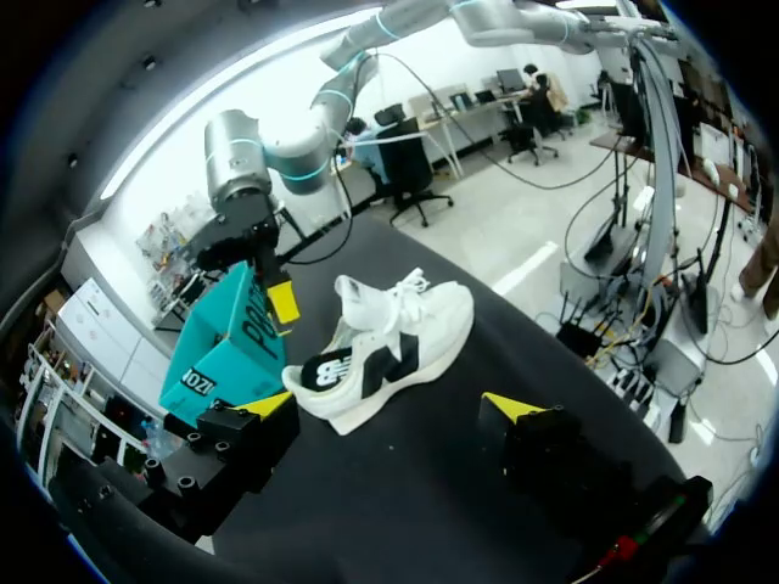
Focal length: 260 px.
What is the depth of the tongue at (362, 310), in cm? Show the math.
Physical size ≈ 5.4 cm
Edge pixels: (362, 284), (362, 330)
Size in pixels = 330 − 284 = 46 px
Depth = focal length × physical size ÷ size in pixels = 260 × 5.4 ÷ 46 = 30.5 cm
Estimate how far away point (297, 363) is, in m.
0.488
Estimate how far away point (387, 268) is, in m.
0.588
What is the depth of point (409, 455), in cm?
27.4
